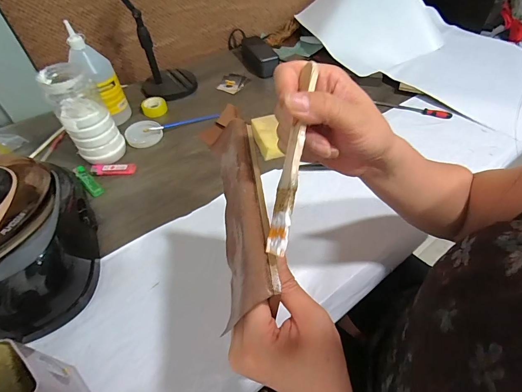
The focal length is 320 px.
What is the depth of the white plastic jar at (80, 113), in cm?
55.6
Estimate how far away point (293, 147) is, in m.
0.224
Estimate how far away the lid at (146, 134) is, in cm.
65.1
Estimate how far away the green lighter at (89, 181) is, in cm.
57.0
